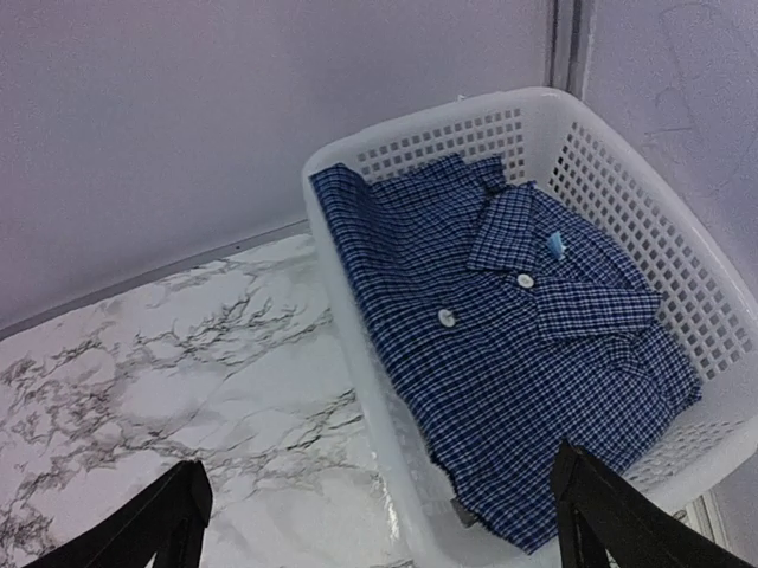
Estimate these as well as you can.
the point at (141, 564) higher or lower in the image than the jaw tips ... lower
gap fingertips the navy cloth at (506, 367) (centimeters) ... 17.2
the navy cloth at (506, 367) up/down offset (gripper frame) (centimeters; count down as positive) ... 6.7
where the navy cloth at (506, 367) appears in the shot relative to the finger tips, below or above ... above
